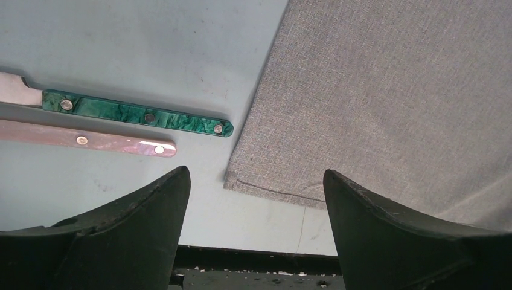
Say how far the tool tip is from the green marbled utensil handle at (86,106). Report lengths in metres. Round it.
about 0.11 metres
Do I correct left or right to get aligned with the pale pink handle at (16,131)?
left
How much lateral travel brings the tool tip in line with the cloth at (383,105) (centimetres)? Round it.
12 centimetres right
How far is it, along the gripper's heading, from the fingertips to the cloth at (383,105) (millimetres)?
about 96 millimetres
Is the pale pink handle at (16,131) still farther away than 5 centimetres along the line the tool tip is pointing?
no
